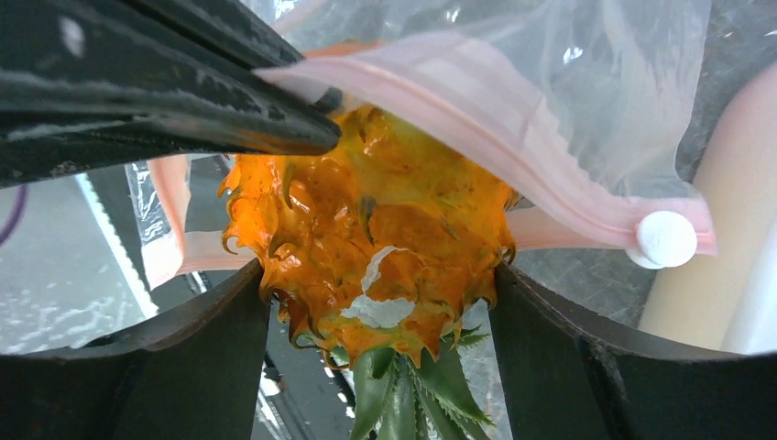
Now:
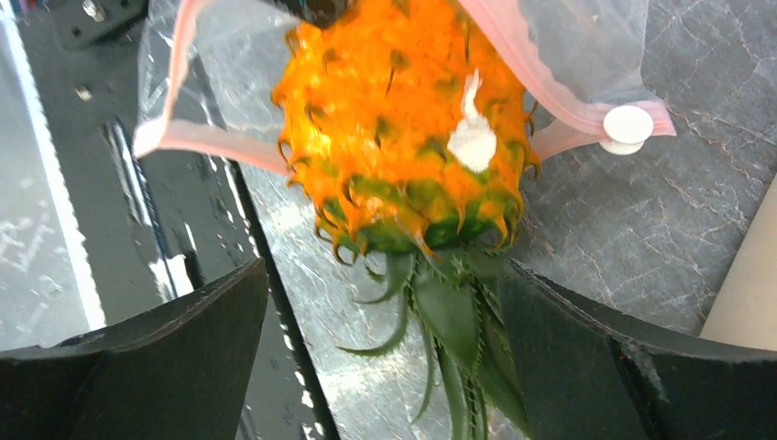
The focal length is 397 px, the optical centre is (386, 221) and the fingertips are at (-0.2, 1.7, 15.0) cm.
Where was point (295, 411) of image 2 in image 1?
[342, 422]
